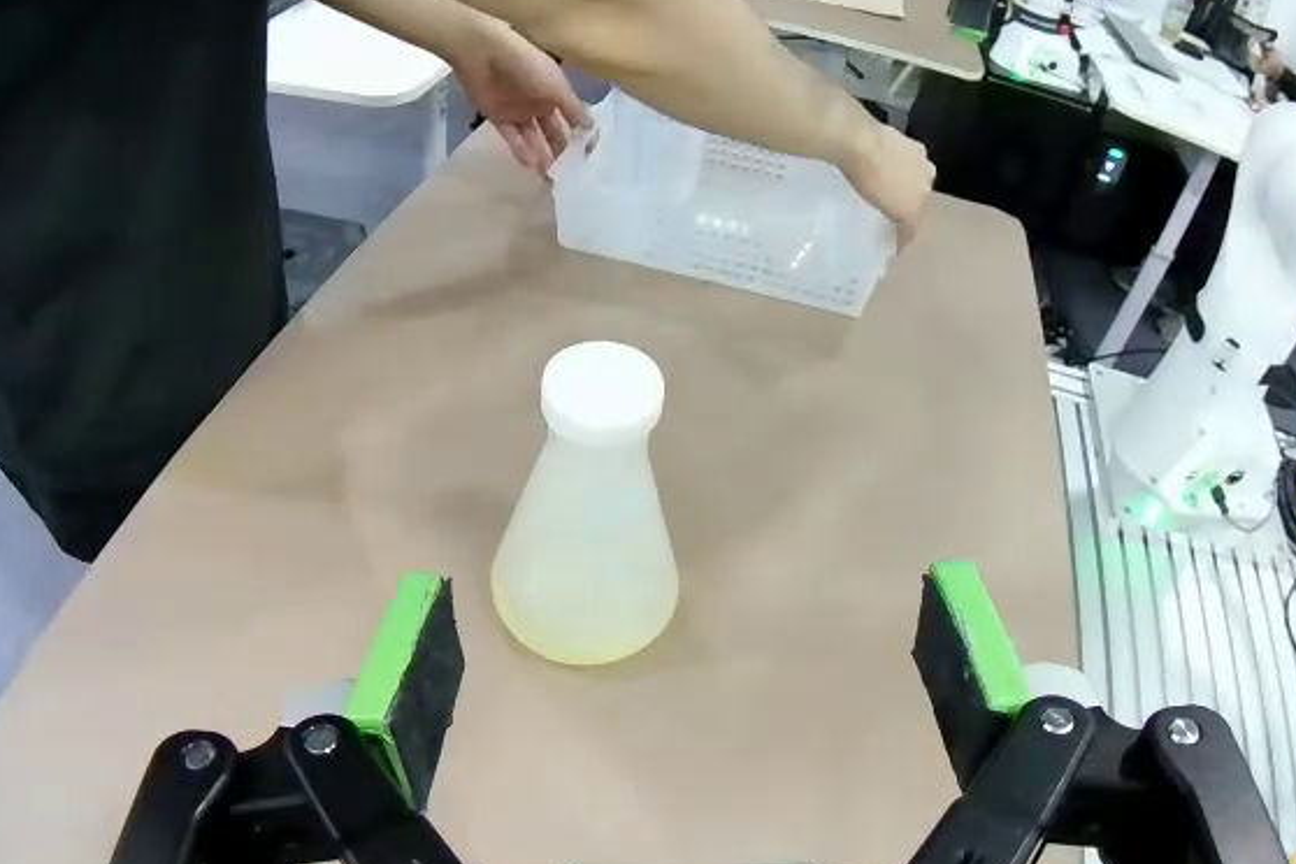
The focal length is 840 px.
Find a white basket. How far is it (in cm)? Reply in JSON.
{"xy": [672, 198], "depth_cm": 65.6}
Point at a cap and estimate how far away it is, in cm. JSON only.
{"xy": [598, 386], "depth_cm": 34.7}
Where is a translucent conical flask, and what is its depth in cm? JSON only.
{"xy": [584, 565], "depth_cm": 38.6}
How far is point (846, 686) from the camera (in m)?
0.44
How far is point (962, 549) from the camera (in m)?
0.53
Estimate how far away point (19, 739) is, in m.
0.31
